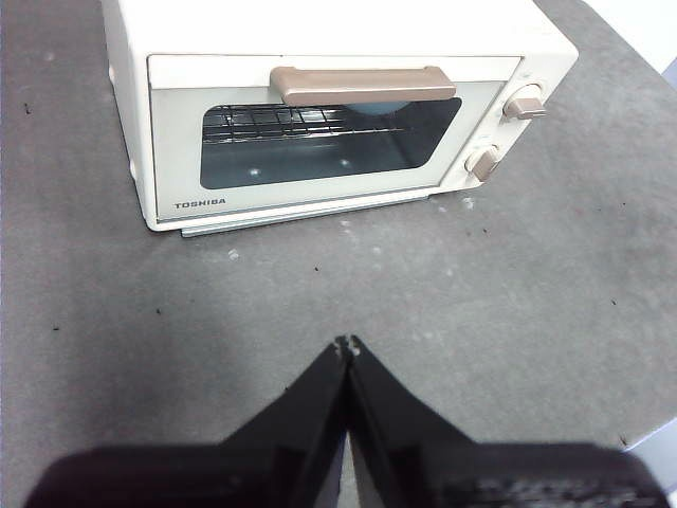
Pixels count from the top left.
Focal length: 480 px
Q: Which is further into the scene, the spot at pixel (x=530, y=325) or the spot at pixel (x=284, y=91)?
A: spot at pixel (x=530, y=325)
Q: I'm checking: the spot at pixel (x=140, y=276) further than 840 mm from the camera?
A: No
Q: Depth reading at the spot at pixel (x=136, y=78) in mm?
A: 287
Q: Could you estimate how far the spot at pixel (x=185, y=319) is from the camera in mm?
A: 399
Q: Say whether the spot at pixel (x=167, y=330) is located less than 780 mm from the camera that shot this.
A: Yes
